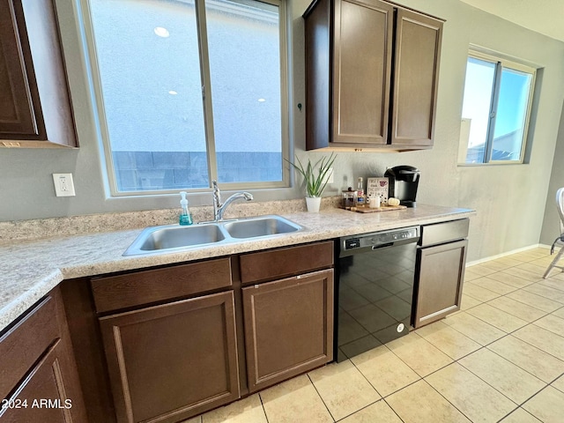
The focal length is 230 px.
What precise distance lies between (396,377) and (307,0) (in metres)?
2.53

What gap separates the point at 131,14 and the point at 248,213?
1.40 m

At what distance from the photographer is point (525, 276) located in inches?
99.5

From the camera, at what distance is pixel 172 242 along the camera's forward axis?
1.38 metres

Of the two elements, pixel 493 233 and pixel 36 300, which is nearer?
pixel 36 300

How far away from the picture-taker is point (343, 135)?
1477 millimetres

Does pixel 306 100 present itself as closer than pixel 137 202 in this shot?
No

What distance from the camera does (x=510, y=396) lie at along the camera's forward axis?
1.20 m

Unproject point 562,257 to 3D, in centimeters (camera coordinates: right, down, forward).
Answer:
(374, 62, 302)

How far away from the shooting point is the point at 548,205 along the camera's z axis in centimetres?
324

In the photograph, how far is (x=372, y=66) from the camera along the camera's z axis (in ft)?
4.83

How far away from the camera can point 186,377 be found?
1.02 m

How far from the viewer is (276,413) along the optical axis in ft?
3.77

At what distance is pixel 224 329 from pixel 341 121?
1367 millimetres

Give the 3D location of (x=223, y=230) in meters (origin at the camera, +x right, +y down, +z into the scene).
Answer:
(-0.34, 0.11, 1.32)

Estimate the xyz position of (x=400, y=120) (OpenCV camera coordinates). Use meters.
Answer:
(0.86, -0.66, 1.64)

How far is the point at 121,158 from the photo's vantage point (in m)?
1.44

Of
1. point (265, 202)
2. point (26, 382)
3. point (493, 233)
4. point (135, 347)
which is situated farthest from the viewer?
point (493, 233)

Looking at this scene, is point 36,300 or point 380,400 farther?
point 380,400

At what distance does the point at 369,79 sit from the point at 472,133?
1972 mm

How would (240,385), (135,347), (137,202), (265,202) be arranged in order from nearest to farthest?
(135,347) < (240,385) < (137,202) < (265,202)

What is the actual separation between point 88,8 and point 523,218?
492 centimetres

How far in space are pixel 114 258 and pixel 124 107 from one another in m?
1.05
